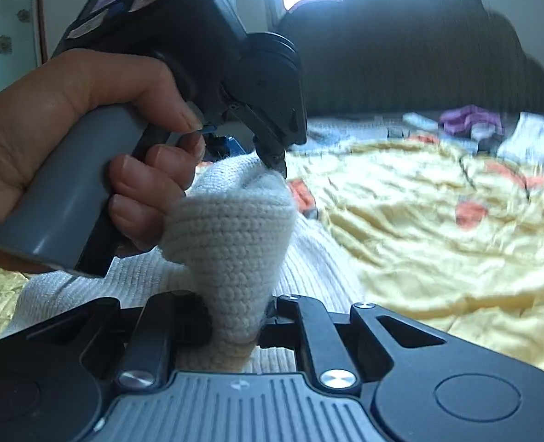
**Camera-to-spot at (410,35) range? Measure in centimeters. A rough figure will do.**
131 cm

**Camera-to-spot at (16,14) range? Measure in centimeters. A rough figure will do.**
105 cm

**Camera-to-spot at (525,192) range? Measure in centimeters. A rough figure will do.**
38 cm

